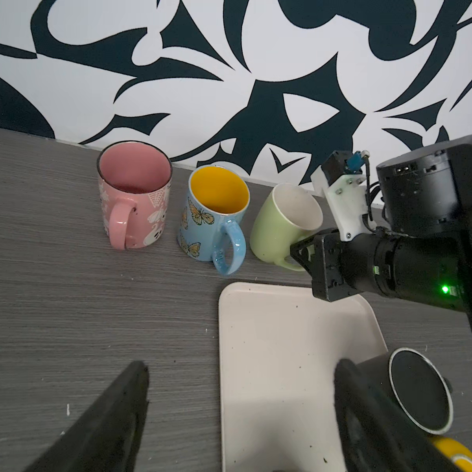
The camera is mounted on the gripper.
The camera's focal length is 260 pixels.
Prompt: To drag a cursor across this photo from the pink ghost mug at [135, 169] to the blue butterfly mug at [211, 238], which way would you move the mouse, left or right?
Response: right

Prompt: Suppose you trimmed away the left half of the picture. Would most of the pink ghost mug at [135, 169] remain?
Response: no

